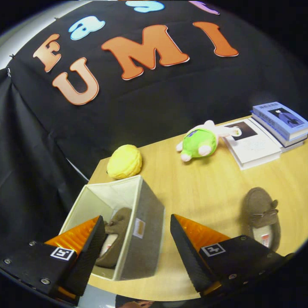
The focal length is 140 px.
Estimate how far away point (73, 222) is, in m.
0.306
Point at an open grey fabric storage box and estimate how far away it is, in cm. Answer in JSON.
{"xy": [145, 226], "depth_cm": 25.2}
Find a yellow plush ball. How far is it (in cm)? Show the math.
Pixel: (124, 162)
Endpoints: (106, 166), (141, 157)
Apparent span = √((141 - 106)² + (166 - 157)²) = 36 px
Actual span ≈ 15.3 cm
Depth = focal length · actual span / apparent span = 140 · 15.3 / 36 = 59.5 cm
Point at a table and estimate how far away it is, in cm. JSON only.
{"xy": [213, 188], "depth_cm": 36.6}
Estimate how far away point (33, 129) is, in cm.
80.7
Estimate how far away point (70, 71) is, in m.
0.598
